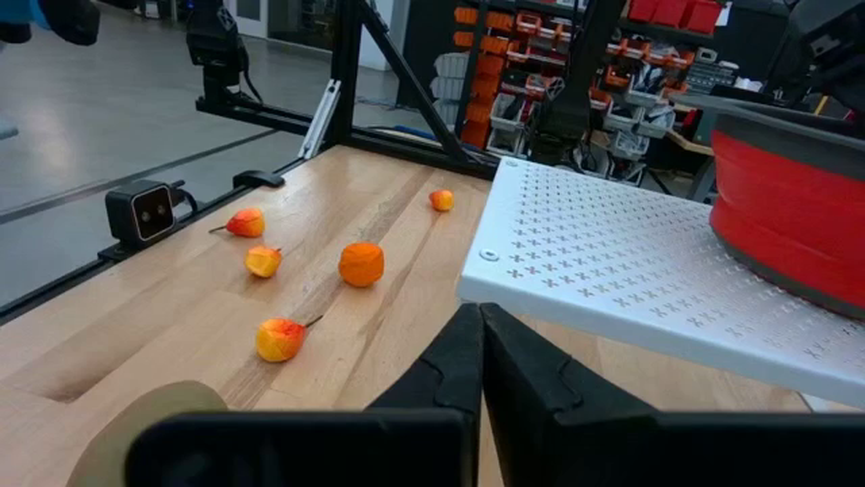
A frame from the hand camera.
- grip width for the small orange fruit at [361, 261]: 3.9 centimetres.
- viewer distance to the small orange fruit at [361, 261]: 39.1 centimetres.
